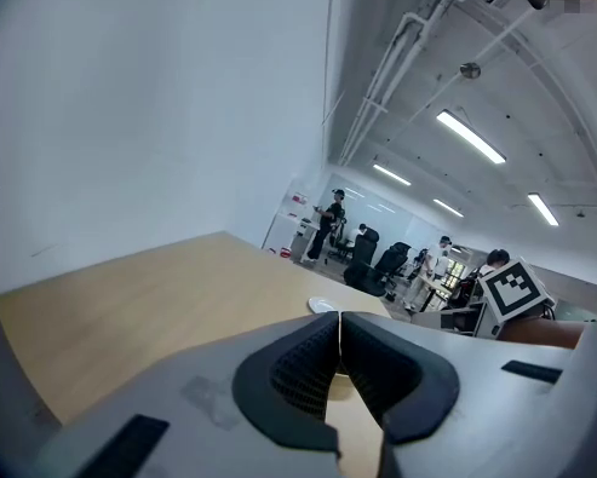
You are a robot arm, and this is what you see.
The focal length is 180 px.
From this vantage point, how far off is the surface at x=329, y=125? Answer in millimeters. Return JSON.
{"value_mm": 2462}
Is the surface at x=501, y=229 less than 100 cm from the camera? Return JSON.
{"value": false}
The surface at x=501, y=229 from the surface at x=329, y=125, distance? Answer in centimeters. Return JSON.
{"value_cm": 526.0}
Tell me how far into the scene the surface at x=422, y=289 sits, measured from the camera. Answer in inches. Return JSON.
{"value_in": 122.3}
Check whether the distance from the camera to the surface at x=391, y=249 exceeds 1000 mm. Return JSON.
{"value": true}
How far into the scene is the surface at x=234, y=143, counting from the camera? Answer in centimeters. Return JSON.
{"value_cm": 70.7}
